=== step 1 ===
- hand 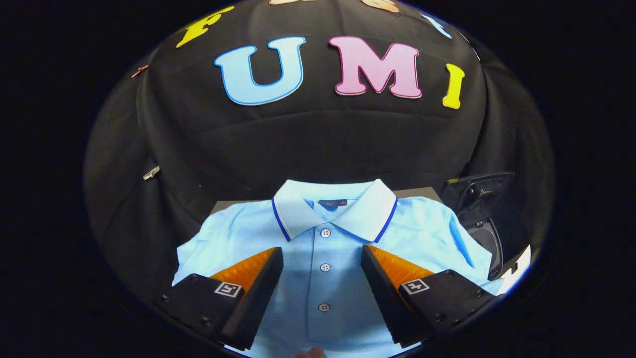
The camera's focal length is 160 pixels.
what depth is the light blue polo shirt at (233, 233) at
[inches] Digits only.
7.2

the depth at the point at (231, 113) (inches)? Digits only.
18.5

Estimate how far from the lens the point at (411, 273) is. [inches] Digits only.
3.3

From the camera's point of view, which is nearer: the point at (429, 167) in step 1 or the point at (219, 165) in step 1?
point at (219, 165) in step 1

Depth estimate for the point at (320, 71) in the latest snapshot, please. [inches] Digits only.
16.6

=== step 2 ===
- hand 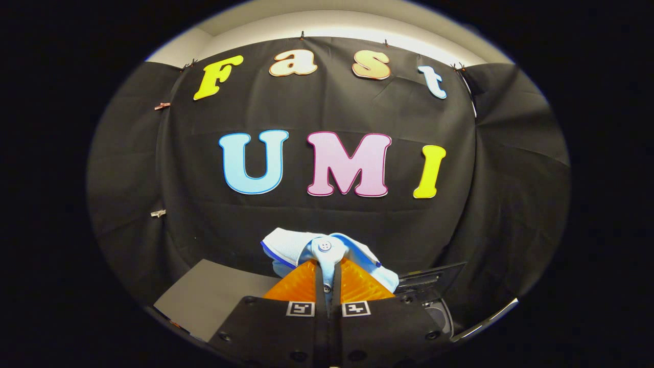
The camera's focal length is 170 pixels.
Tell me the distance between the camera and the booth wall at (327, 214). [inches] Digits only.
30.5

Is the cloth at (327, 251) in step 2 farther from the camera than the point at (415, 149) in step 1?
Nope.

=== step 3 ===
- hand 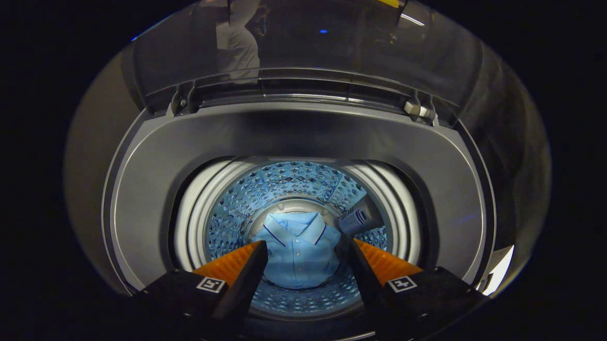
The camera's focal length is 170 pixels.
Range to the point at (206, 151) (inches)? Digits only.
6.2

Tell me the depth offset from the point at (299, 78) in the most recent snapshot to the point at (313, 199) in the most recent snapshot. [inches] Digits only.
11.4

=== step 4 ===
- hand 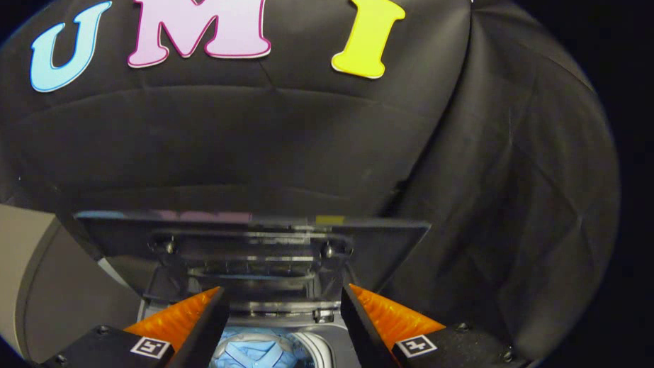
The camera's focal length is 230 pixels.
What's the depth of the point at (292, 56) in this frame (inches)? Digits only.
19.4

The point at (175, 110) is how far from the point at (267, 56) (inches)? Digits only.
11.0

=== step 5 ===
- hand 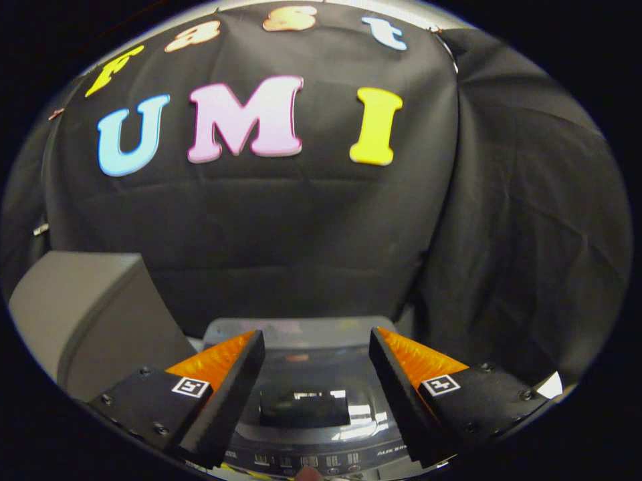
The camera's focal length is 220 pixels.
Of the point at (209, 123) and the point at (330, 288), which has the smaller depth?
point at (209, 123)

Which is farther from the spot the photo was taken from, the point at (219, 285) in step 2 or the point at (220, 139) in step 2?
point at (220, 139) in step 2

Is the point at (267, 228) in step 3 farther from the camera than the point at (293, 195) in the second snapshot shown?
Nope.

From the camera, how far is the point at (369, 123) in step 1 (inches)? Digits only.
22.8

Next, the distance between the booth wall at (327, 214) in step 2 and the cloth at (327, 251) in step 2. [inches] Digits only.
25.4

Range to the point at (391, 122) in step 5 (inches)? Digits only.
20.1

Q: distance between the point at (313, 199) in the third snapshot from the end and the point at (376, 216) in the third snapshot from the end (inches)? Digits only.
8.2

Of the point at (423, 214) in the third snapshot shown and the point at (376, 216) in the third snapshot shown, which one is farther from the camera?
point at (376, 216) in the third snapshot shown

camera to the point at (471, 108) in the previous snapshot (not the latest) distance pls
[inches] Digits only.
24.3

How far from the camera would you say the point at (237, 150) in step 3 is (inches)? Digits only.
6.4

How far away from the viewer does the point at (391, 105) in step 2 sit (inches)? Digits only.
26.3

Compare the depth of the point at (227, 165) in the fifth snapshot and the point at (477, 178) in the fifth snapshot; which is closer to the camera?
point at (227, 165) in the fifth snapshot

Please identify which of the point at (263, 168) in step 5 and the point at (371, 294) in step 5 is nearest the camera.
point at (263, 168) in step 5

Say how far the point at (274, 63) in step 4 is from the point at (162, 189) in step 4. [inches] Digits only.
21.5

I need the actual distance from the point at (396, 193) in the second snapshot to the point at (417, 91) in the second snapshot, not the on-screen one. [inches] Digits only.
25.6

